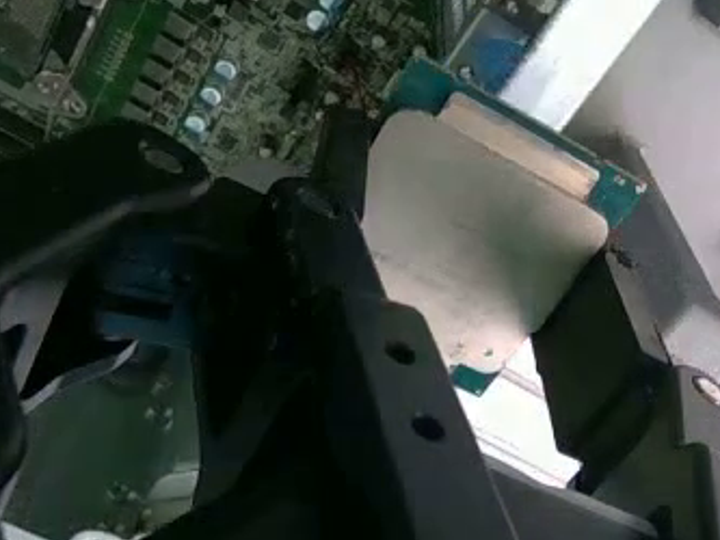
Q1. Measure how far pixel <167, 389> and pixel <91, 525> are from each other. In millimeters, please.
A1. 87 mm

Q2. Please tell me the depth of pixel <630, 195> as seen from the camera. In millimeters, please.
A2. 139 mm

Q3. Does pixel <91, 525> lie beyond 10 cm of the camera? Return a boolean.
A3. True

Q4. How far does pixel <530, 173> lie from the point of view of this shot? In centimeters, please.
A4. 13.6 cm

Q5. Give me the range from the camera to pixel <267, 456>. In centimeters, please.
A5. 9.1 cm

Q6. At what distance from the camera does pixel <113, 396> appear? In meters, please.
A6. 0.336 m

